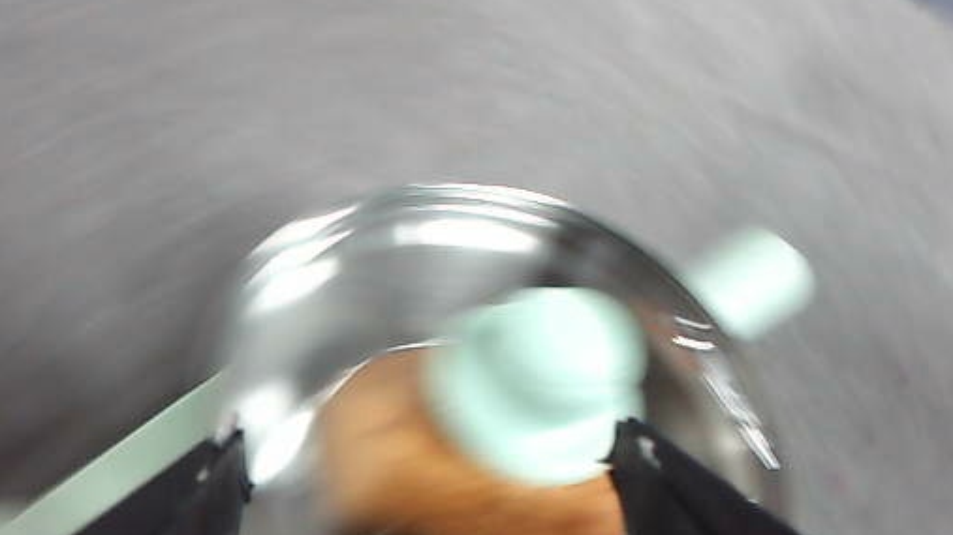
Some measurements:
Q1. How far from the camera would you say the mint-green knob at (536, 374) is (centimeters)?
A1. Around 18.9 centimetres

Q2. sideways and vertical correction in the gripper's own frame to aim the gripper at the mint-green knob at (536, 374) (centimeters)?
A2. 2.2 centimetres right, then 2.2 centimetres down

